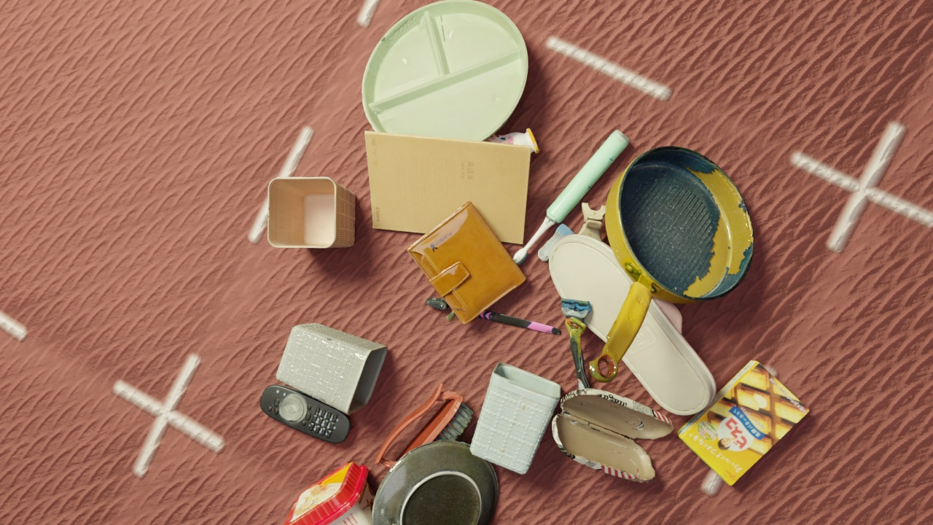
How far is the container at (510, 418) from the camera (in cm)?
87.0
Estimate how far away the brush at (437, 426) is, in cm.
89.6
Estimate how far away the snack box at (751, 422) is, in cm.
85.7
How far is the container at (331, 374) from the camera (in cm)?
90.3
